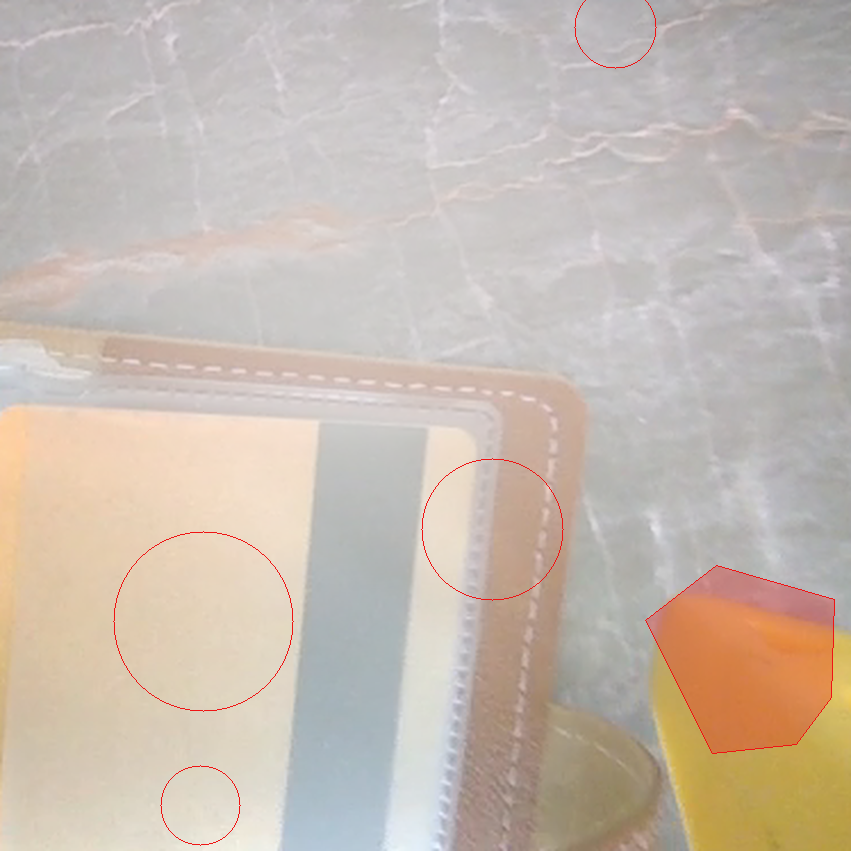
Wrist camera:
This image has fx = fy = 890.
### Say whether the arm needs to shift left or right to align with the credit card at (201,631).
From what I can see, left.

